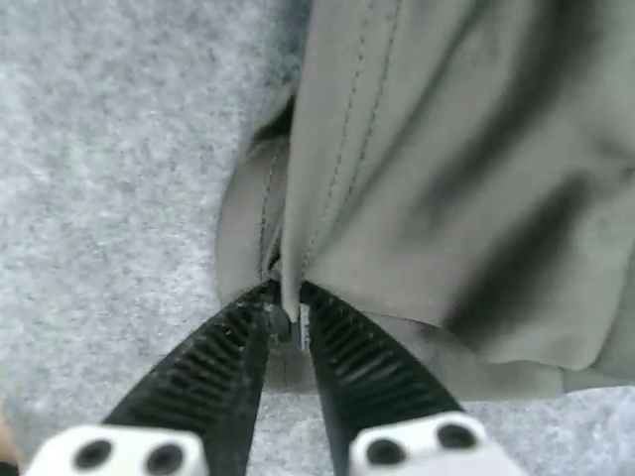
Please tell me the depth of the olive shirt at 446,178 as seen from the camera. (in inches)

5

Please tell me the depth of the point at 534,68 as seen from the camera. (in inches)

4

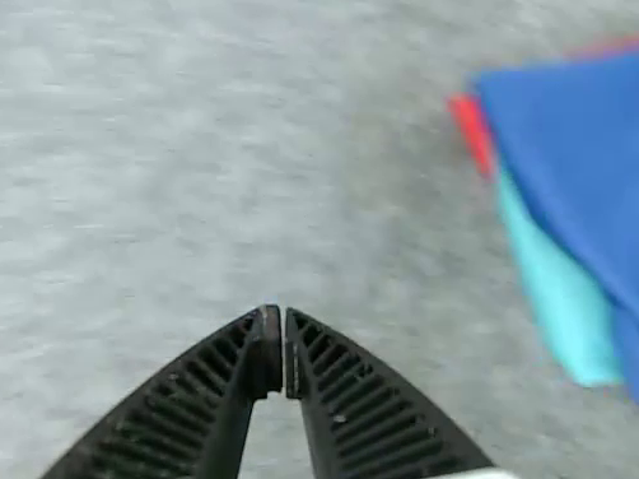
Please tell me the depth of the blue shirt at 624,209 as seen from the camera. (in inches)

9

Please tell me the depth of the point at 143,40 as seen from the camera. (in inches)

11

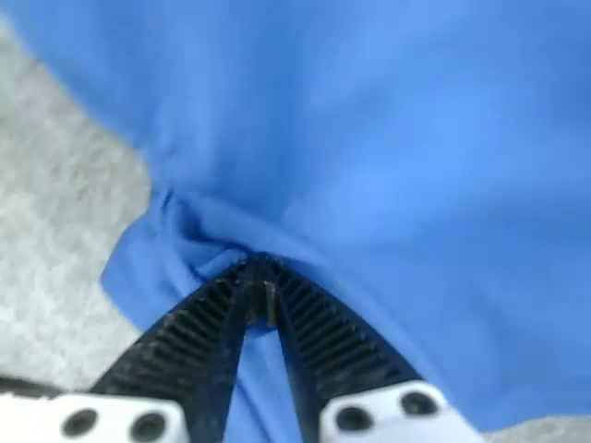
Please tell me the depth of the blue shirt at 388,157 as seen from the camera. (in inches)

4

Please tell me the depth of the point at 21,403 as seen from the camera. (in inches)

7

